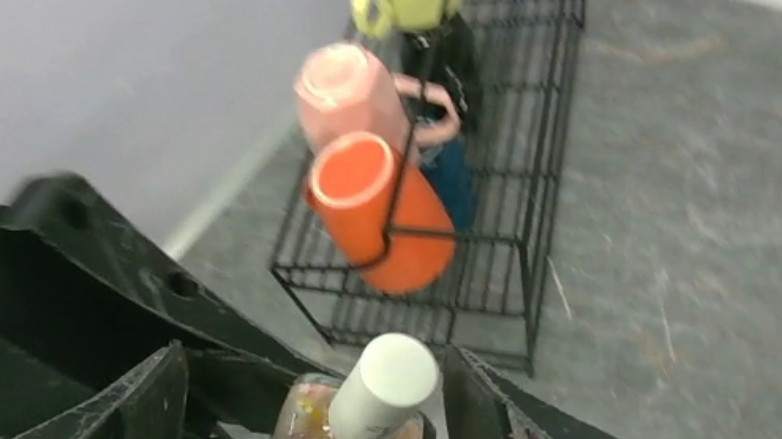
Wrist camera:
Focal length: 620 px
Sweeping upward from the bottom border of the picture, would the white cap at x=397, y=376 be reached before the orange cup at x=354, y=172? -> yes
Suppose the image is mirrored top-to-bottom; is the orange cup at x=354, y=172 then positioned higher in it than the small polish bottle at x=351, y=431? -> no
